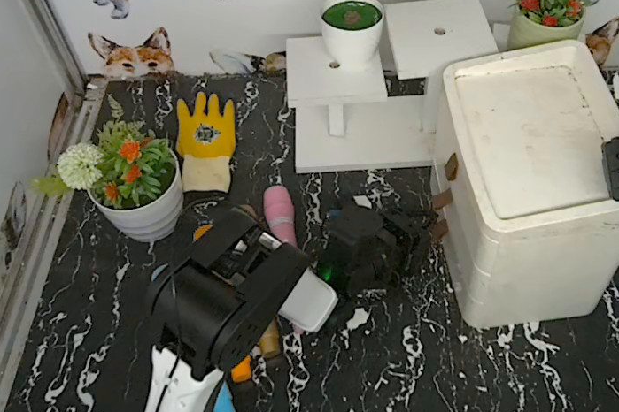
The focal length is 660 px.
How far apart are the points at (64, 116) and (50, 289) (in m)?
0.395
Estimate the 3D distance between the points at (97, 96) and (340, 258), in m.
0.678
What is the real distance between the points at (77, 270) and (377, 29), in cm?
57.4
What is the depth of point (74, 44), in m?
1.206
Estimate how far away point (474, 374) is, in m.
0.887
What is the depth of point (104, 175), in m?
0.936
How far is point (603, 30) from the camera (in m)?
1.221
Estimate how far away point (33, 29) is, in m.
1.127
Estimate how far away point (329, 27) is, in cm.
96.8
